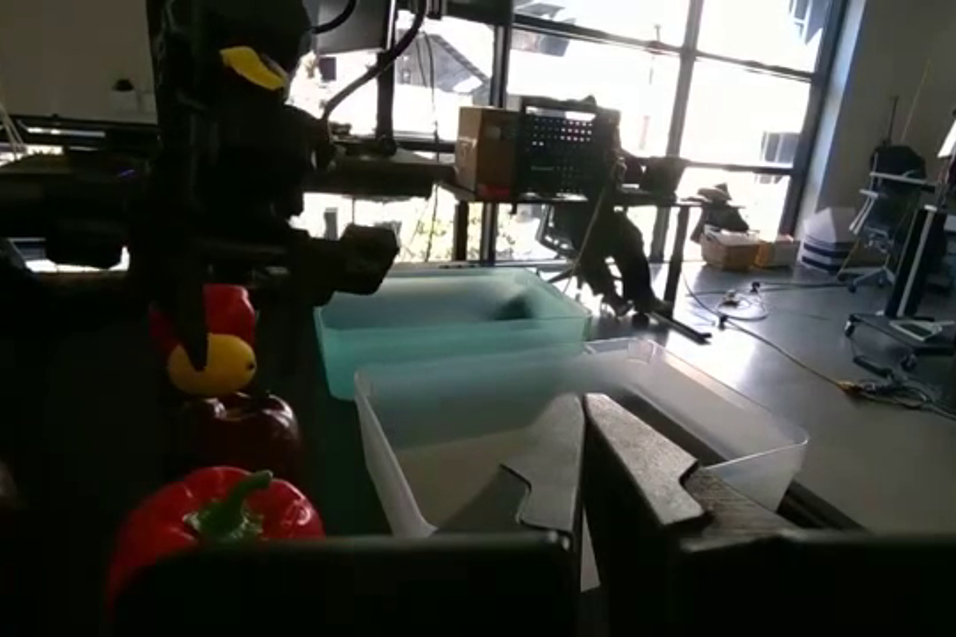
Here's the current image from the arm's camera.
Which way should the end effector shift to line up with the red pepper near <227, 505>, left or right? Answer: left
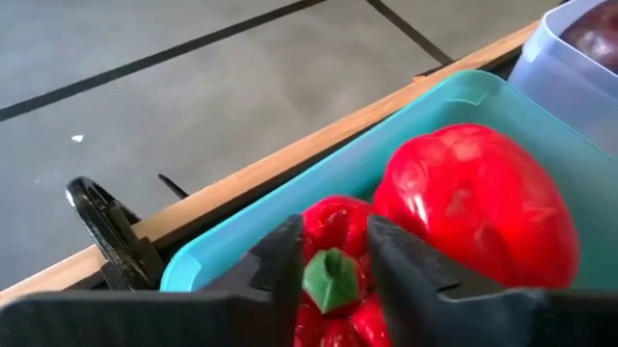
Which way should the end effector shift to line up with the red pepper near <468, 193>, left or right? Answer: right
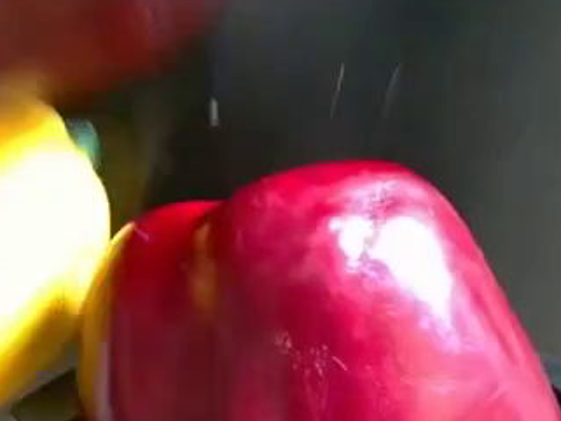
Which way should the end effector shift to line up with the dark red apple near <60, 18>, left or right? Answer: left
